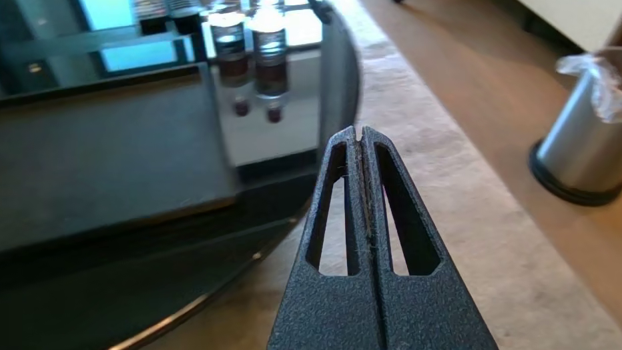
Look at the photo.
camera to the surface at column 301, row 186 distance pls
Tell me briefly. 18.8 in.
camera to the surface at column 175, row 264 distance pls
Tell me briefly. 16.4 in.
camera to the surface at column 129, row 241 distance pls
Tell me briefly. 17.1 in.
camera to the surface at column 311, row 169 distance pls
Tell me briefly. 19.4 in.
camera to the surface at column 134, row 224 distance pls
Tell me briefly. 17.2 in.
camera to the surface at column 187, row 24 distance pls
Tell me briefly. 27.7 in.
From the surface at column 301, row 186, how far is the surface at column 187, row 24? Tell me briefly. My estimate is 15.4 in.
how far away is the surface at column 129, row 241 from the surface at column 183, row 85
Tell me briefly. I'd say 9.6 in.
